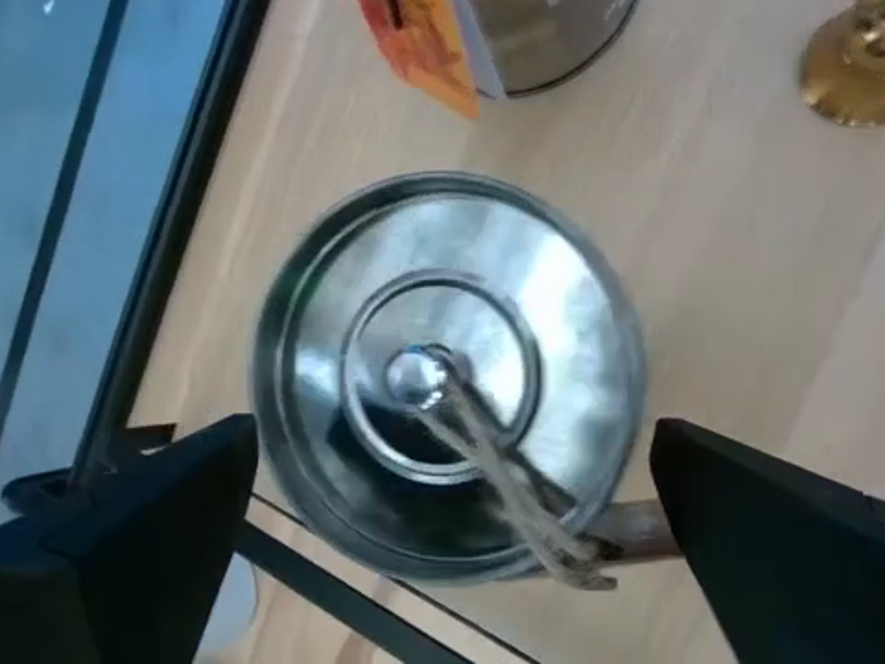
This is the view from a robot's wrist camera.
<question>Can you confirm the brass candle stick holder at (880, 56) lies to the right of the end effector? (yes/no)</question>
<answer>yes</answer>
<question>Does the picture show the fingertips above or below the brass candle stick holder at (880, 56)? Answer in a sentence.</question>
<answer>In the picture, the fingertips are below the brass candle stick holder at (880, 56).</answer>
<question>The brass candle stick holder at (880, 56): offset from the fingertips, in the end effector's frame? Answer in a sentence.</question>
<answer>In the tool frame, the offset from the fingertips to the brass candle stick holder at (880, 56) is 10.3 cm right, 7.0 cm up and 5.6 cm forward.</answer>
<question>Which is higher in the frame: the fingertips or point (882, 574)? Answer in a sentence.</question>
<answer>In the frame, the fingertips appear higher than point (882, 574).</answer>
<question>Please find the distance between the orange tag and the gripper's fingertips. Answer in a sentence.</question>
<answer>The distance from the fingertips to the orange tag is 8.8 cm.</answer>
